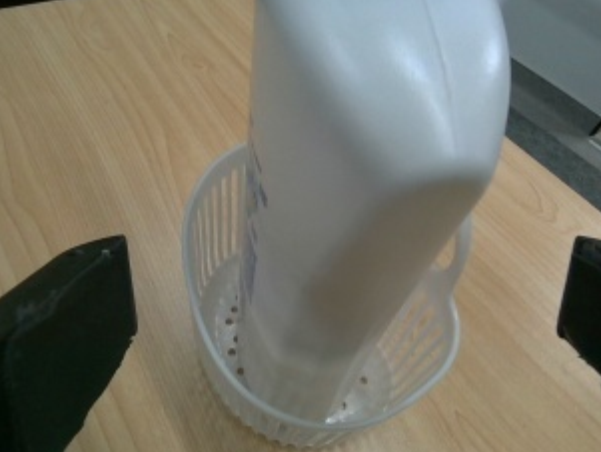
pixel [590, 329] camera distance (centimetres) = 8
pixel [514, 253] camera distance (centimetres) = 31
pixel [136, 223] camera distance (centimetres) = 29
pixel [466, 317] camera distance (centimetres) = 27
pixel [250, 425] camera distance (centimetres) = 21
